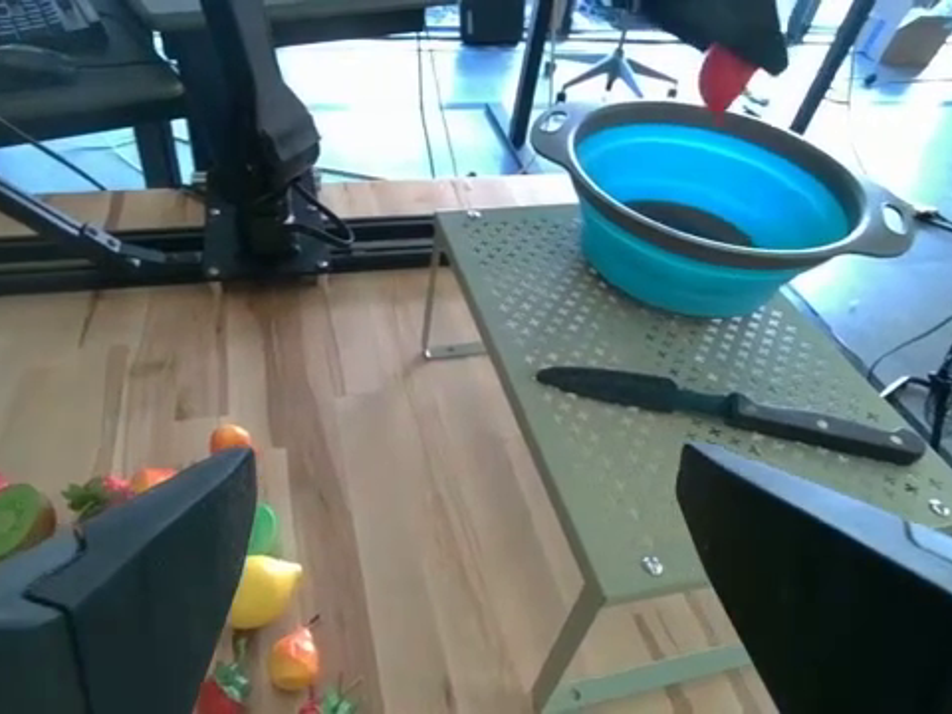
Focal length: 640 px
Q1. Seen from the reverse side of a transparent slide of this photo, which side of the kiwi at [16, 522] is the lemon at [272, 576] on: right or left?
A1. left

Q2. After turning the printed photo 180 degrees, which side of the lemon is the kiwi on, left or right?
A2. right

